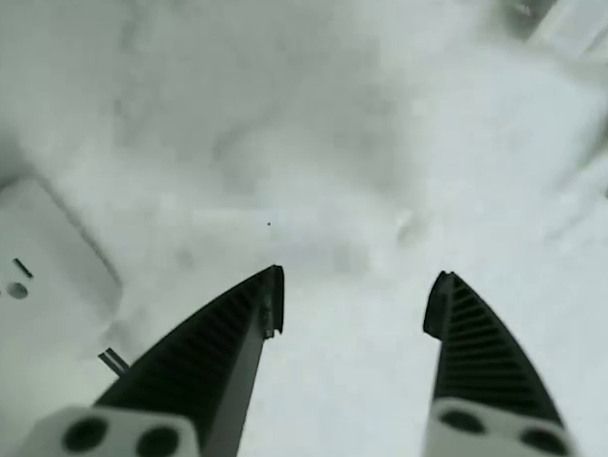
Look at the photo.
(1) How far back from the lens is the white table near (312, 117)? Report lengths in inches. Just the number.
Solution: 5.6
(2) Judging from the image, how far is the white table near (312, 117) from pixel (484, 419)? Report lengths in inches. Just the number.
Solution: 3.8
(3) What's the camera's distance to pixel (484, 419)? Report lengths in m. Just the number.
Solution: 0.077
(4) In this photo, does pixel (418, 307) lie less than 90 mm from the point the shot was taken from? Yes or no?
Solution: no
